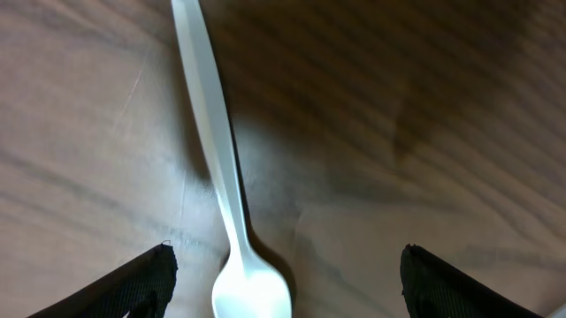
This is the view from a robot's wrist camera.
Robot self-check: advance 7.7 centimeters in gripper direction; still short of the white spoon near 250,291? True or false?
false

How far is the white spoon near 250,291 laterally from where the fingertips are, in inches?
left by 0.7

